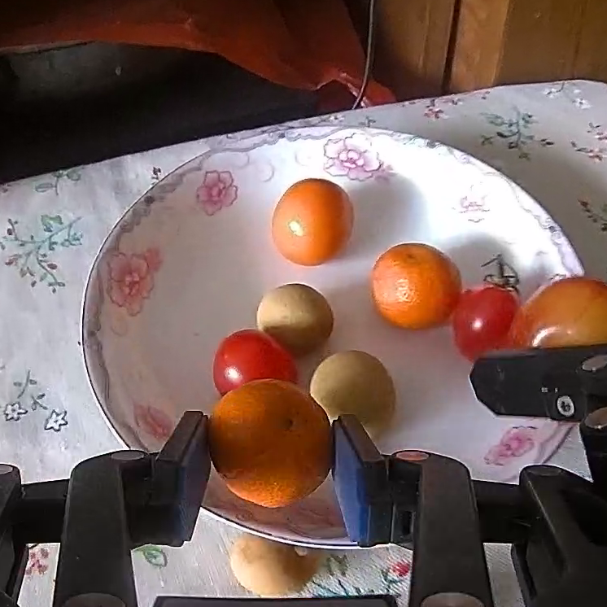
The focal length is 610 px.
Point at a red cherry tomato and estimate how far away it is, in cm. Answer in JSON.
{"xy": [248, 354], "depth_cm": 19.5}
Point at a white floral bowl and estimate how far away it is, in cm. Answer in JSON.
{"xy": [185, 265], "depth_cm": 24.2}
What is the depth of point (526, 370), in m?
0.143
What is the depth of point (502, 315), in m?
0.197
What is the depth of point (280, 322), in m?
0.208
